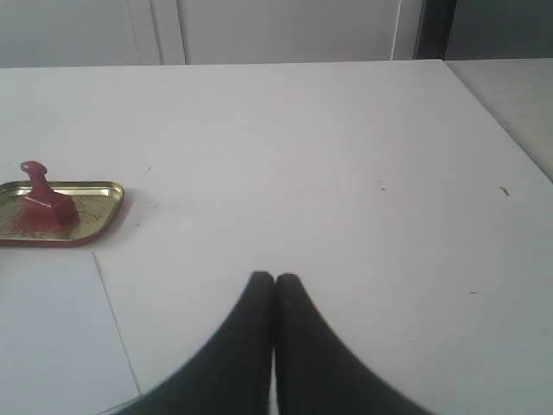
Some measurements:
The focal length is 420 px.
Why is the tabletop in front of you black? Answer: It isn't black; it's white.
the depth at point x=244, y=166? Answer: Around 46.0 cm
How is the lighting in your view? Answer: The lighting is soft and even, with only faint shadows on the table.
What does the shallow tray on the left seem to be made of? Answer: It seems to be made of shiny, gold-coloured metal.
